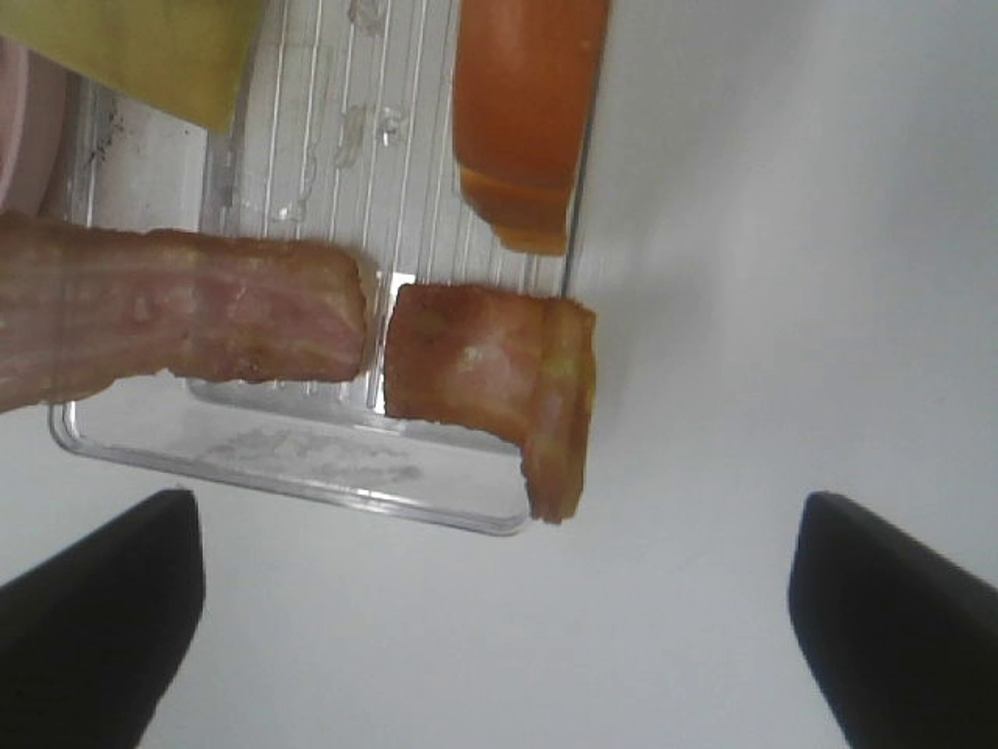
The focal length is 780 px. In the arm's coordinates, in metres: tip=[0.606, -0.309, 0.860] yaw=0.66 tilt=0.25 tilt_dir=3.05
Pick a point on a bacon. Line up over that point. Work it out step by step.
Bacon: pixel (501, 362)
Spot straight below the gripper: (532, 459)
Error right in the picture ≈ -0.018 m
Error up in the picture ≈ 0.004 m
Picture right, in the arm's axes = (cos(yaw), sin(yaw)) = (cos(0.66), sin(0.66)) = (0.790, 0.613)
Picture up, in the arm's axes = (-sin(yaw), cos(yaw)) = (-0.613, 0.790)
Move = error right × picture right + error up × picture up = -0.018 × (0.790, 0.613) + 0.004 × (-0.613, 0.790) = (-0.017, -0.008) m
Goal = tip + move = (0.606, -0.309) + (-0.017, -0.008) = (0.589, -0.317) m
Length of the move = √((-0.017)² + (-0.008)²) = 0.019 m
Lined up before the move (within 0.02 m)? 0.019 < 0.02, so yes
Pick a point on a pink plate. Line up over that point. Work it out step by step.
Pink plate: pixel (33, 85)
Spot straight below the gripper: (532, 459)
Error right in the picture ≈ -0.153 m
Error up in the picture ≈ 0.082 m
Picture right, in the arm's axes = (cos(yaw), sin(yaw)) = (cos(0.66), sin(0.66)) = (0.790, 0.613)
Picture up, in the arm's axes = (-sin(yaw), cos(yaw)) = (-0.613, 0.790)
Move = error right × picture right + error up × picture up = -0.153 × (0.790, 0.613) + 0.082 × (-0.613, 0.790) = (-0.171, -0.029) m
Goal = tip + move = (0.606, -0.309) + (-0.171, -0.029) = (0.435, -0.338) m
Length of the move = √((-0.171)² + (-0.029)²) = 0.173 m
Lined up before the move (within 0.02 m)? 0.173 ≥ 0.02, so no
